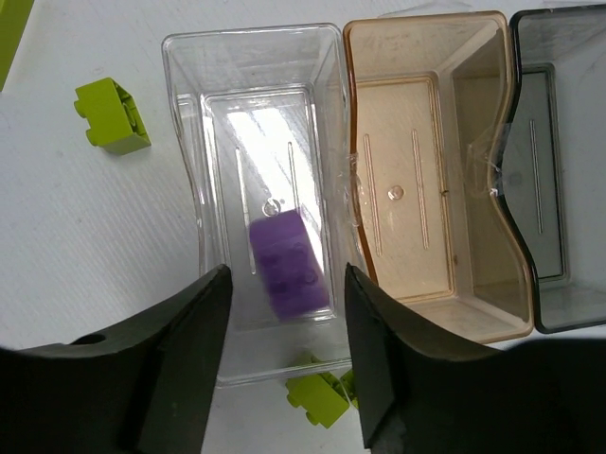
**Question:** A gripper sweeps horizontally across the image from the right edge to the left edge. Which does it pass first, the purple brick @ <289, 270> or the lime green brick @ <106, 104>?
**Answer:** the purple brick

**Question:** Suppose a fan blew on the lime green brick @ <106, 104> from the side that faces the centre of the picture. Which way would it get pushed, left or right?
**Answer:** left

